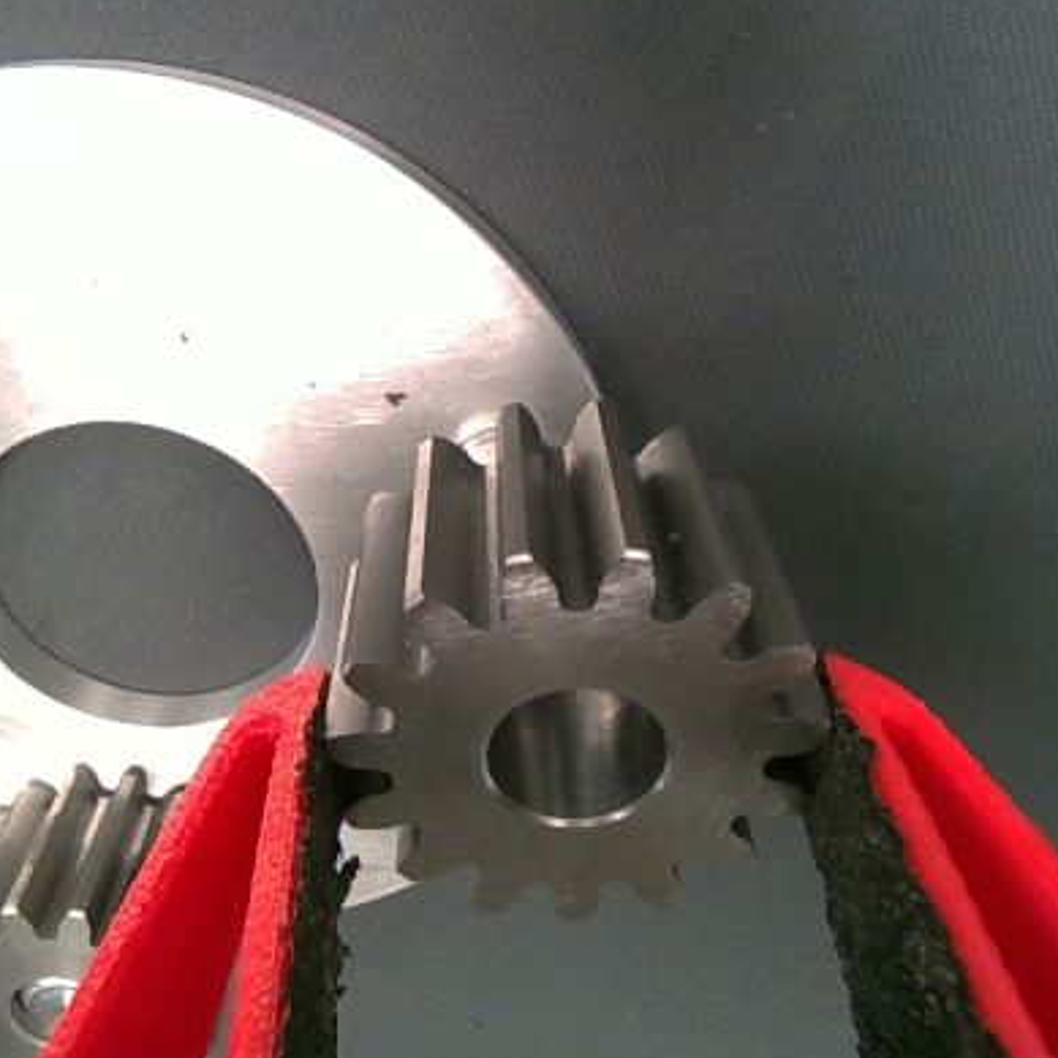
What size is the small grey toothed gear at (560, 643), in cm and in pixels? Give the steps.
True span ≈ 4.4 cm
Edge pixels: (510, 408), (612, 881)
Span in pixels = √((612 - 510)² + (881 - 408)²) = 484 px
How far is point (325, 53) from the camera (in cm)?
11.8
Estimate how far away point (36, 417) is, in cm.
13.1
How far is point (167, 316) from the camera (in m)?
0.12
